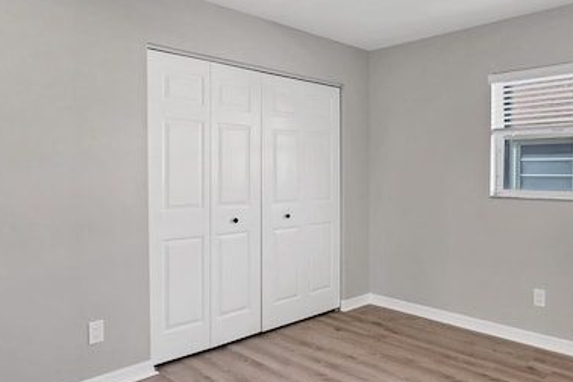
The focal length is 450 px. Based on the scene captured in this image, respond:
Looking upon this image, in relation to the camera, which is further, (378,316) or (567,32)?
(378,316)

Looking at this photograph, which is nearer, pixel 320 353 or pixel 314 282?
pixel 320 353

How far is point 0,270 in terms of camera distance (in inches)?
98.9

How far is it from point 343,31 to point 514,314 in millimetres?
2722

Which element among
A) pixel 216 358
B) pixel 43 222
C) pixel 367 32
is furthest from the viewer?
pixel 367 32

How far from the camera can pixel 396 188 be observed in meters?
4.22

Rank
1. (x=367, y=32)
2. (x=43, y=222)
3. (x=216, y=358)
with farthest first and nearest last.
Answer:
1. (x=367, y=32)
2. (x=216, y=358)
3. (x=43, y=222)

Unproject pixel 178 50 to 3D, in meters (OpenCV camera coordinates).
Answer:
(-0.72, -0.96, 3.13)

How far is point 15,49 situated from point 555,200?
3.57 meters

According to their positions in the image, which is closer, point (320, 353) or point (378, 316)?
point (320, 353)

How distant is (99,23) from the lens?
280cm

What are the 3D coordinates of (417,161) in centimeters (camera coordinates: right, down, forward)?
(121, -27, 402)

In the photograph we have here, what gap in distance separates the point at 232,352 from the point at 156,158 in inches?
59.0

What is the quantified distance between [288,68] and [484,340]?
2.69 m

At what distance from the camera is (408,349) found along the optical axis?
3290 millimetres

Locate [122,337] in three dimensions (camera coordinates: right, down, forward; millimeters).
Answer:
(-1007, 908, 2942)

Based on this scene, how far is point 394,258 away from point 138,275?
92.9 inches

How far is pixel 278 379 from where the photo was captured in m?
2.89

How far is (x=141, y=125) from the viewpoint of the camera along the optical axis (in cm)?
297

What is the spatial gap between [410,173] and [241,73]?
1.77m

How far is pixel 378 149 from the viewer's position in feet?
14.4

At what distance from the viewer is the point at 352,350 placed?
330 centimetres

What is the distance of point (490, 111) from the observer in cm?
348
